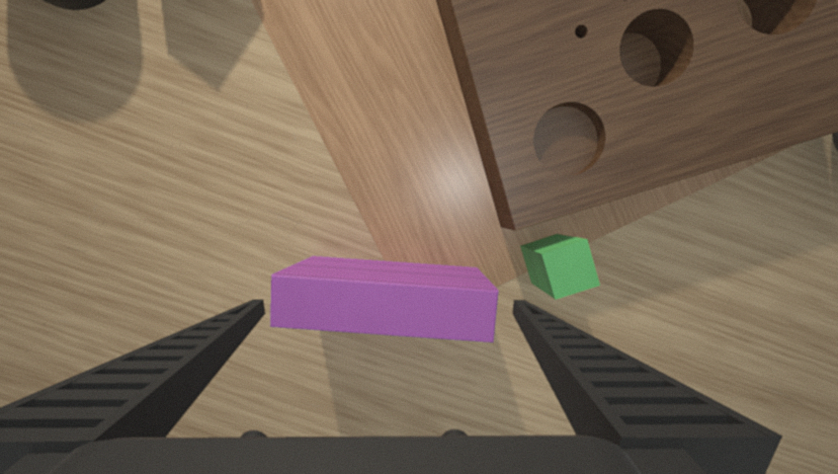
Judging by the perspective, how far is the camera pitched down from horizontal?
84 deg.
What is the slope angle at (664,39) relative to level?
90 deg.
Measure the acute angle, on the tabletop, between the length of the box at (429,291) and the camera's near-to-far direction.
89 deg.
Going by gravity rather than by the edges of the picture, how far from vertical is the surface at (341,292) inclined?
90 deg.
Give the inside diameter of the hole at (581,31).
0.8 centimetres.
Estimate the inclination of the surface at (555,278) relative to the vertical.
89 deg.
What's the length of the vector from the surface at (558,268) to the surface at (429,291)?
8.4 centimetres.
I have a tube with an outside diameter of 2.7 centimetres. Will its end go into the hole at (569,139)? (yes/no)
Yes.
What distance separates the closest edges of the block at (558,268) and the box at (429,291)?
3.5 centimetres.
